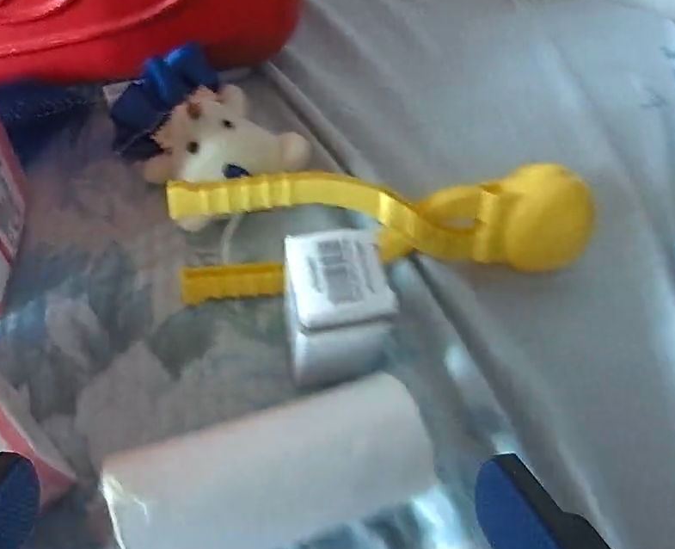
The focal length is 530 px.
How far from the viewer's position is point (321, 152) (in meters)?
0.26

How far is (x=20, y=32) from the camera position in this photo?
0.22 m

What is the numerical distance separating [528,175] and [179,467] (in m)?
0.18

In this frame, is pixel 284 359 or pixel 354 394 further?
pixel 284 359

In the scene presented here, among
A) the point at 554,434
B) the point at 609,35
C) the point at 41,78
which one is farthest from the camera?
the point at 609,35

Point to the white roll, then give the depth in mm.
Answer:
(269, 471), 136 mm

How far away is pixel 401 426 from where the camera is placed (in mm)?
151

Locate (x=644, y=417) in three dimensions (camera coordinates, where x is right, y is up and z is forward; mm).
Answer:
(132, -58, 194)

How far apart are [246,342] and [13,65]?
7.65 inches

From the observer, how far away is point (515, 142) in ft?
0.93

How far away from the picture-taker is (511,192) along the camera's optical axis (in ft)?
0.70

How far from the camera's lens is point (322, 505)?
0.14m

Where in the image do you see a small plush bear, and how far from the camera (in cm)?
(225, 145), 21.3 cm

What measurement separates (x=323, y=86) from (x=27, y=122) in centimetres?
16.7

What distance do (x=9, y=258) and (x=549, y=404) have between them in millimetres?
230

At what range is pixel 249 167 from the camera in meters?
0.22

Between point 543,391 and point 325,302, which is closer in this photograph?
point 325,302

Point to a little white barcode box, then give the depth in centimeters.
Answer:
(337, 299), 15.5 centimeters

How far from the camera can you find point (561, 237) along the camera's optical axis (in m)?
0.22

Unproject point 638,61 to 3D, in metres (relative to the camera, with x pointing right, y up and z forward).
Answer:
(0.262, 0.178, 0.376)
